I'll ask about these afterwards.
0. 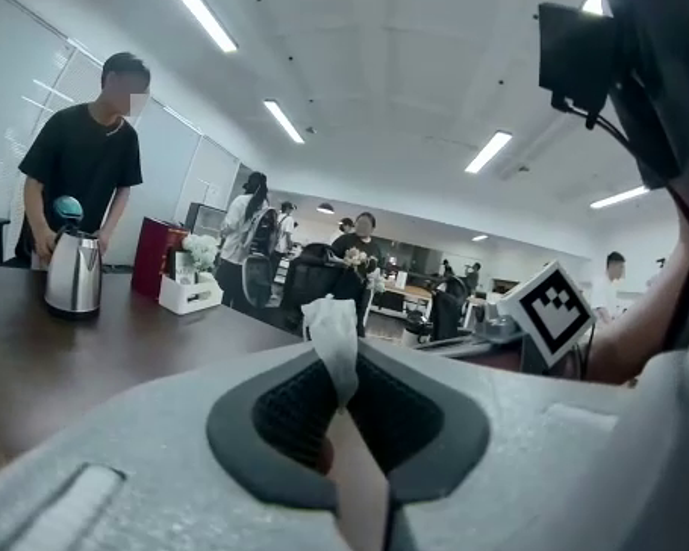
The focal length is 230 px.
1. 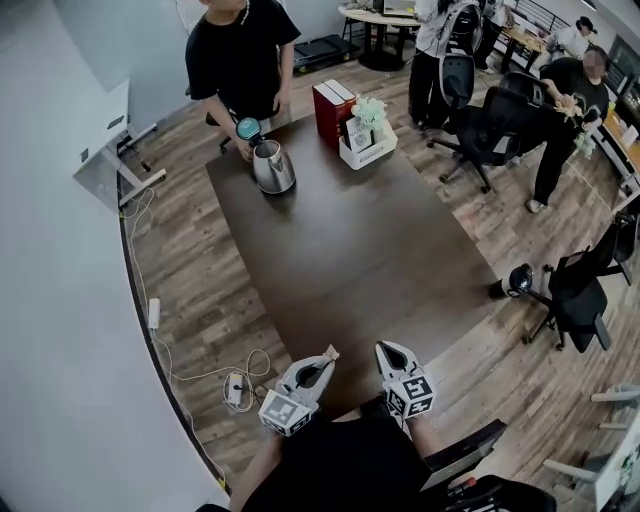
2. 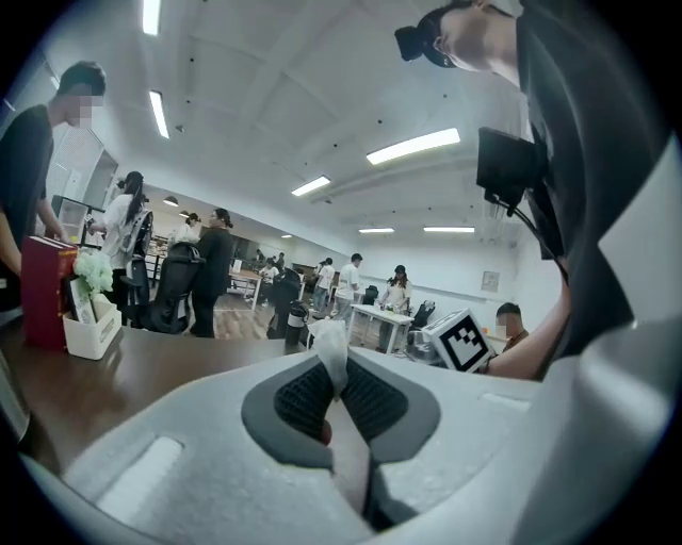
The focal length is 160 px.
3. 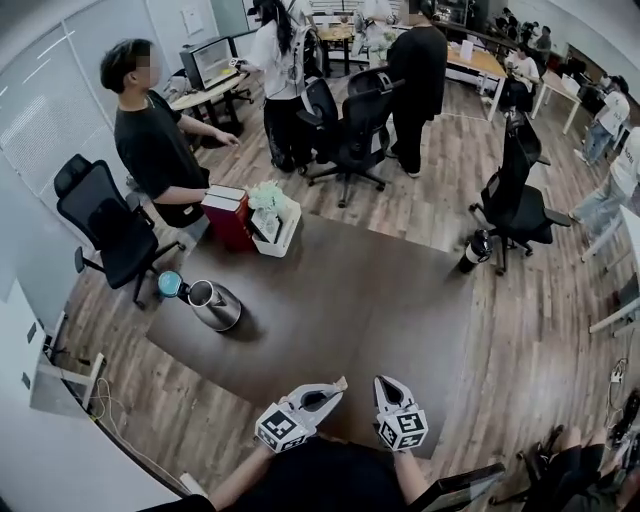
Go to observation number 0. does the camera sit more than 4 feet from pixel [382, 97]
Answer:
Yes
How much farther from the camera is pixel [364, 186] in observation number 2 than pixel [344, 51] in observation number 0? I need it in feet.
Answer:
4.7 feet
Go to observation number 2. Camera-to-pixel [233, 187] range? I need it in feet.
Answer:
11.7 feet
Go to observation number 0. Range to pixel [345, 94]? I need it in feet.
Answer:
10.3 feet
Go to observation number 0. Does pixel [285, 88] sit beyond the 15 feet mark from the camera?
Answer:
No
